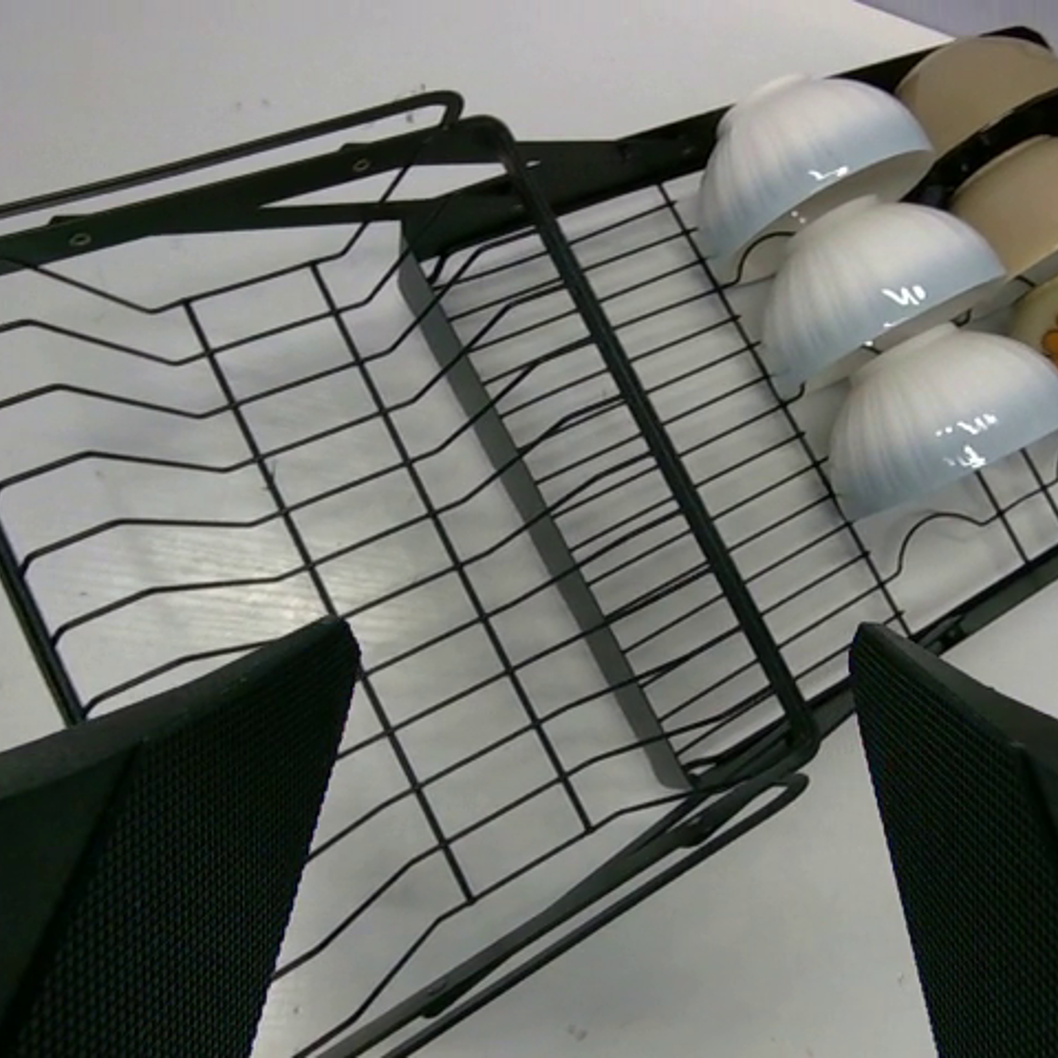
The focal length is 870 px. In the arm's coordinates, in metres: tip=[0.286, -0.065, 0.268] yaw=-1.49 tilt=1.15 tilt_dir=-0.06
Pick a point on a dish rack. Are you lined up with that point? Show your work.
Dish rack: at (660, 441)
Going straight down, the gripper lands at: (447, 708)
Gap right in the image ≈ 0.058 m
Gap up in the image ≈ 0.091 m
Image right, in the arm's axes = (cos(yaw), sin(yaw)) = (cos(-1.49), sin(-1.49)) = (0.081, -0.997)
Image up, in the arm's axes = (-sin(yaw), cos(yaw)) = (0.997, 0.081)
Move = gap right * image right + gap up * image up = 0.058 * (0.081, -0.997) + 0.091 * (0.997, 0.081) = (0.095, -0.050) m
Goal = tip + move = (0.286, -0.065) + (0.095, -0.050) = (0.381, -0.115) m
Distance to move = sqrt(0.095^2 + (-0.050)^2) = 0.107 m
Lined up (within 0.02 m)? 0.107 >= 0.02, so no
